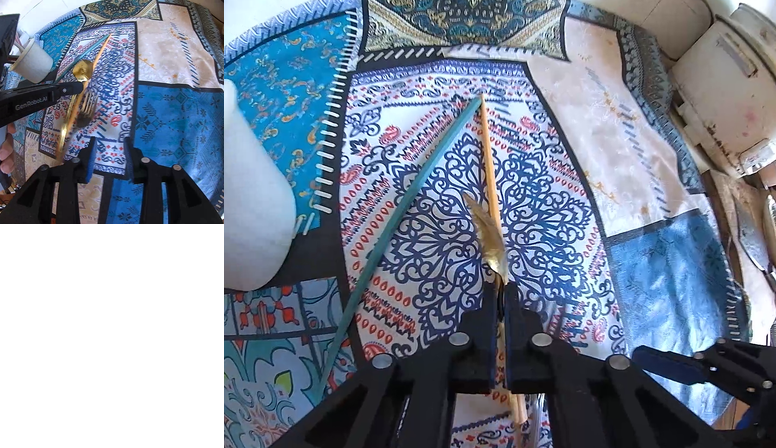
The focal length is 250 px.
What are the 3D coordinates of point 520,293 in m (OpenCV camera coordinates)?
(0.013, 0.042, 0.145)

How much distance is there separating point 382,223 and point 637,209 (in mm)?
201

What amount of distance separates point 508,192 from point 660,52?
426mm

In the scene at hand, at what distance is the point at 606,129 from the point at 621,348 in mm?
201

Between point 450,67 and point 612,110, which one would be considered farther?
point 612,110

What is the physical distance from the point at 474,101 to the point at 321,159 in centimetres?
12.5

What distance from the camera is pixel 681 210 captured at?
213mm

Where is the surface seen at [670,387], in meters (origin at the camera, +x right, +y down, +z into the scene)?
(0.157, 0.149, 0.149)

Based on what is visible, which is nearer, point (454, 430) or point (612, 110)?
point (454, 430)

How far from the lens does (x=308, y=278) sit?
0.363 ft

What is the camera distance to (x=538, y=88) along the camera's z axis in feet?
0.704

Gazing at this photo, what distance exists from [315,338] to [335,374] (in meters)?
0.024

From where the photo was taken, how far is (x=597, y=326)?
151 millimetres

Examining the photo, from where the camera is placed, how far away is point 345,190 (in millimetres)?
133

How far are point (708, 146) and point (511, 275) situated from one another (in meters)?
0.383

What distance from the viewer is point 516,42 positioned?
24.0 centimetres

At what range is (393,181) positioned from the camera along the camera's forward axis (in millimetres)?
145

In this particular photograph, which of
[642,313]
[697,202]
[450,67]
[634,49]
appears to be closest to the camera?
[642,313]

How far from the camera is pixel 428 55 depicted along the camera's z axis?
0.194 metres

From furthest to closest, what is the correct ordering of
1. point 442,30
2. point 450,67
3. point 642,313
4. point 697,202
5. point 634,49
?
point 634,49 > point 697,202 > point 442,30 > point 450,67 > point 642,313

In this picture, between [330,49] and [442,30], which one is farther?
[442,30]

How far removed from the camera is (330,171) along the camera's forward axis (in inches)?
5.29

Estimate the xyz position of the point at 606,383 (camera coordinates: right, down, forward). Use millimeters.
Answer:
(33, 49, 60)
